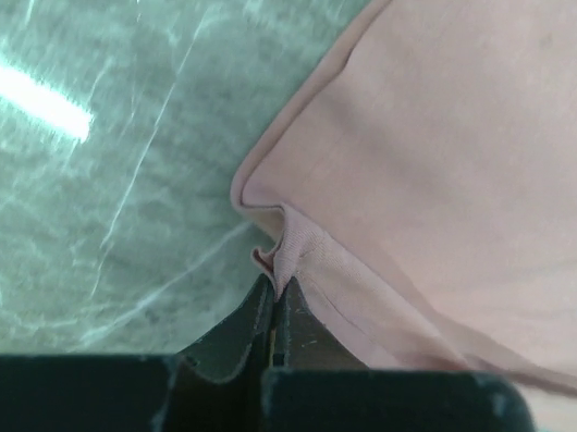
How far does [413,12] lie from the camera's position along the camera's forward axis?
0.163 metres

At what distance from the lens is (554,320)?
8.15 inches

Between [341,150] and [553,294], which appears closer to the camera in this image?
[341,150]

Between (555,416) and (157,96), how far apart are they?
274mm

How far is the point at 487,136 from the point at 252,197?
96 millimetres

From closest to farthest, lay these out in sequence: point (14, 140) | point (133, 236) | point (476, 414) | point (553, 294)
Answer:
point (476, 414), point (14, 140), point (133, 236), point (553, 294)

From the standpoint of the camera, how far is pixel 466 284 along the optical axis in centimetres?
18.9

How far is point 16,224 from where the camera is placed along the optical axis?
15.8 centimetres

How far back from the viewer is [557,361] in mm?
221

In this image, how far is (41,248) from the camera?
16.5 centimetres

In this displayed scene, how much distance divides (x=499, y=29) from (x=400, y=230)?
82 mm

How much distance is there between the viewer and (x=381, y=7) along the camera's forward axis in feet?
0.525

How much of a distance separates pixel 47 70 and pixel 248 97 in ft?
0.220

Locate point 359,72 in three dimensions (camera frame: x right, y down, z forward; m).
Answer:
(0.028, -0.055, 0.166)

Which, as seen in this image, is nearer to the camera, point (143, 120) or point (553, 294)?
point (143, 120)

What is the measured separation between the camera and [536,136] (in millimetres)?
168

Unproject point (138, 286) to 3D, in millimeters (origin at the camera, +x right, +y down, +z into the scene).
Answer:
(-64, 30, 182)

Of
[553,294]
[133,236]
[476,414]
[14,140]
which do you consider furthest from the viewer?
[553,294]

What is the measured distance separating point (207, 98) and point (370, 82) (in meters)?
0.063

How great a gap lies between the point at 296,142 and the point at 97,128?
7.2 cm

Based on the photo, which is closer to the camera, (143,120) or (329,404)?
(329,404)

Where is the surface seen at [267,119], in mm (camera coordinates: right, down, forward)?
(-8, -37, 166)

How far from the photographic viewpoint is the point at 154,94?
15.2cm
